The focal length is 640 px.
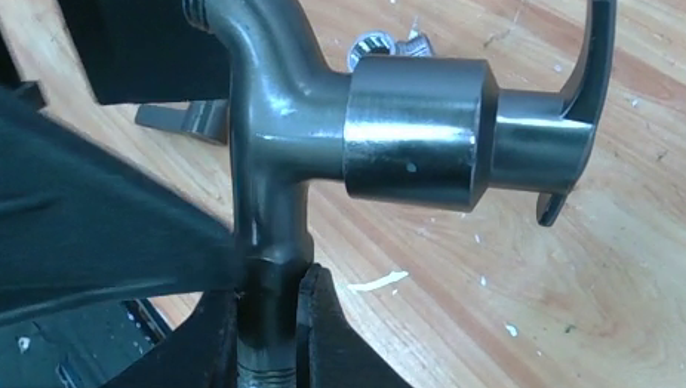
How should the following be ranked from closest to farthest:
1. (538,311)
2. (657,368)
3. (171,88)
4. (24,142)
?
(24,142)
(171,88)
(657,368)
(538,311)

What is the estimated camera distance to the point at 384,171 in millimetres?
115

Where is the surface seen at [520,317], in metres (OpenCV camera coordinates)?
(0.083, 0.058, 0.302)

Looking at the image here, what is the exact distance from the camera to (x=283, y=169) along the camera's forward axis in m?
0.12

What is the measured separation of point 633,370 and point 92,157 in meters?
0.25

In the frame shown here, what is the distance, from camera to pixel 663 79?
0.982 feet

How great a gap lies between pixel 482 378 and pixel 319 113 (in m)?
0.22

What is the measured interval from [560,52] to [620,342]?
141 mm

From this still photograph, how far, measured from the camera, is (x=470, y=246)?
1.049 ft

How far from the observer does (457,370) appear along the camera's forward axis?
0.31 m

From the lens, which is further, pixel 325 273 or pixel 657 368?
pixel 657 368

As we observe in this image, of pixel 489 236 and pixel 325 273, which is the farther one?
pixel 489 236

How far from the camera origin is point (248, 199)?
12.9cm

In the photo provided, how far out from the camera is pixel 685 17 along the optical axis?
0.30 meters

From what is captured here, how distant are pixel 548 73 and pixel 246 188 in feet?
0.77

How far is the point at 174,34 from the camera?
0.19 metres

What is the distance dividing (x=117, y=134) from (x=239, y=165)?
0.35m

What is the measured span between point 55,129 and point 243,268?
0.154 feet

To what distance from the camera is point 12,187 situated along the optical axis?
4.26 inches

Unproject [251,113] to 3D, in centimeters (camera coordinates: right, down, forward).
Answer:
(-1.8, -1.5, 12.0)

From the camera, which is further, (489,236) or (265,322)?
(489,236)

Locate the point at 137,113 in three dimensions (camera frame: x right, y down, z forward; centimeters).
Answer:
(-13.8, -5.4, 41.9)

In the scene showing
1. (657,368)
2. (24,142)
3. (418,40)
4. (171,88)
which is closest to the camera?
(24,142)
